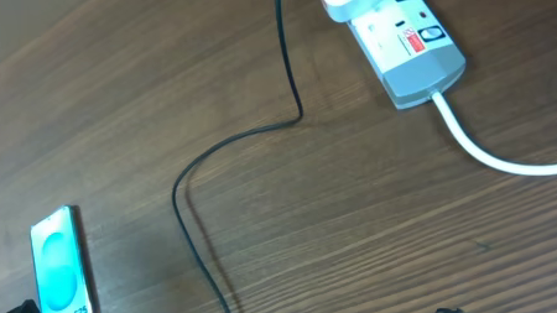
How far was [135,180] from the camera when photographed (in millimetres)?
451

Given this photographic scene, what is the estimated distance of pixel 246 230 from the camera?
38.5 centimetres

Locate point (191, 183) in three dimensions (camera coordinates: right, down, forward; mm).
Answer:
(-95, 29, 425)

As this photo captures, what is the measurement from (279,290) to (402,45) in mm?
246

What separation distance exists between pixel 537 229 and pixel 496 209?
0.095 feet

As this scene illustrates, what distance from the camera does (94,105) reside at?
0.520 metres

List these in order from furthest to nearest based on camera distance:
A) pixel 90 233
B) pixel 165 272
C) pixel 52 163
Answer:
1. pixel 52 163
2. pixel 90 233
3. pixel 165 272

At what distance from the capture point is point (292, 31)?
0.459m

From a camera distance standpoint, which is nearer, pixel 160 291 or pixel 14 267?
pixel 160 291

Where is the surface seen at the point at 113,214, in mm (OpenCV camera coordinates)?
(-191, 67, 442)

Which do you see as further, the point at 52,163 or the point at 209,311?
the point at 52,163

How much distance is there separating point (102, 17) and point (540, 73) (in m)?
0.547

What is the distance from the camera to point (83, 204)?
1.517 ft

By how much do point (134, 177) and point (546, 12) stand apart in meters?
0.430

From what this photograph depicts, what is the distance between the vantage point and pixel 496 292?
0.306m

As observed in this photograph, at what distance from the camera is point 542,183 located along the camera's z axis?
32.6 centimetres

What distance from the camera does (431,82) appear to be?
358mm

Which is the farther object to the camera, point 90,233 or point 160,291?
point 90,233

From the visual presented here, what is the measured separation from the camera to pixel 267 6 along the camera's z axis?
0.484 metres

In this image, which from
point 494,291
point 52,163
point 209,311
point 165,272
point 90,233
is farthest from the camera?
point 52,163

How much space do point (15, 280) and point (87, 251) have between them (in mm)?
114

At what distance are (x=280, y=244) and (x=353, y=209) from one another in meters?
0.073

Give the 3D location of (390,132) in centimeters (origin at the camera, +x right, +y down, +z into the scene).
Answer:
(10.0, -2.1, 37.8)
